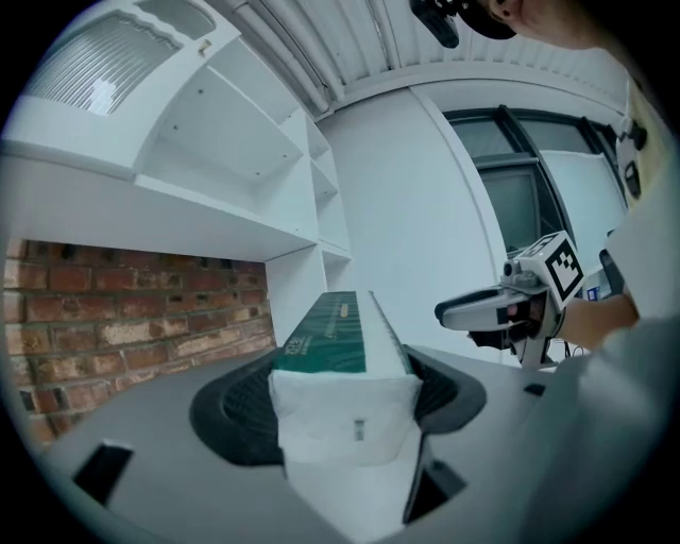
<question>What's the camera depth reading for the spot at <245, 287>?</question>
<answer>51.8 cm</answer>
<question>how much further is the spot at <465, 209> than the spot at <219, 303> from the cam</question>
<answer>36.0 cm</answer>
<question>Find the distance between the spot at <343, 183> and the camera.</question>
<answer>105.8 cm</answer>
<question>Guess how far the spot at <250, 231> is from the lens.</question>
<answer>28.2 cm</answer>
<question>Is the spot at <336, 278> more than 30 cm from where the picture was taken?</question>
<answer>yes</answer>
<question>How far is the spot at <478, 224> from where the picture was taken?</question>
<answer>74.7 cm</answer>
